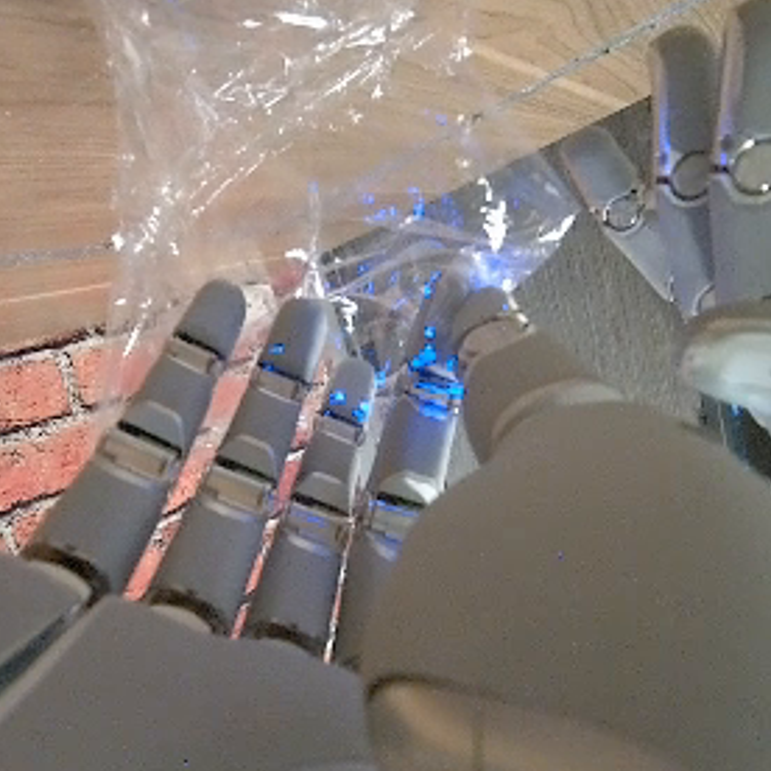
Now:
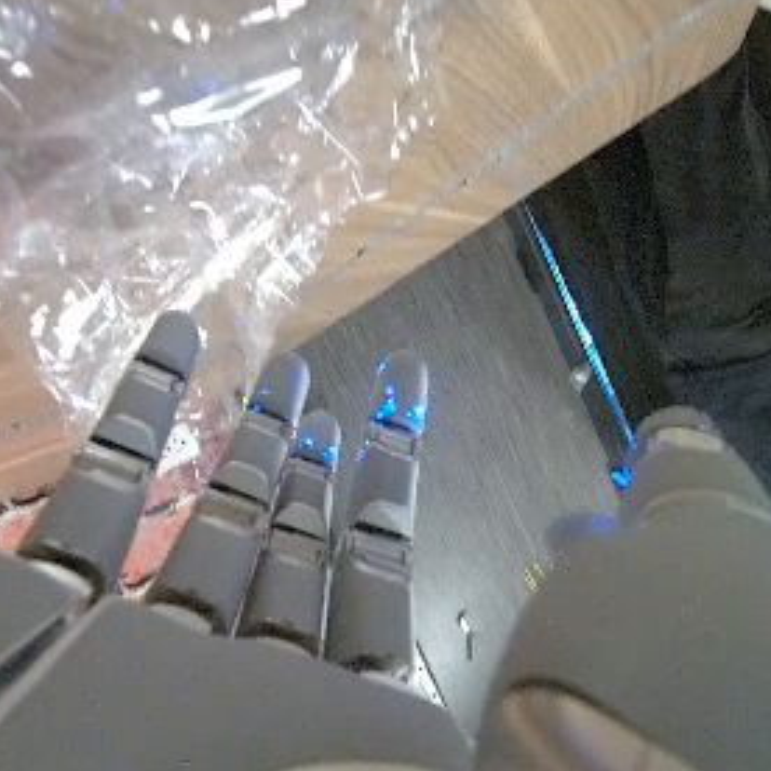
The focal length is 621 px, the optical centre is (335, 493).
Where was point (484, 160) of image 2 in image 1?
[635, 26]
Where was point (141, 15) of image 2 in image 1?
out of view
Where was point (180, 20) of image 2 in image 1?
out of view
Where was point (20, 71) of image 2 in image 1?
out of view
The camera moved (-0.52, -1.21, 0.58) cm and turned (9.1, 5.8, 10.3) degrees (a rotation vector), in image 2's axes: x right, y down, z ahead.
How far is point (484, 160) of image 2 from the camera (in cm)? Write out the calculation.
Match in image 1: (635, 26)
Lens distortion: small, but non-square pixels can throw off triangulation
Depth by eye ≈ 39.4 cm
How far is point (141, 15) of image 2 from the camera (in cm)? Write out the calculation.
Match in image 1: out of view, so can't triangulate
Depth by eye ≈ 12.2 cm
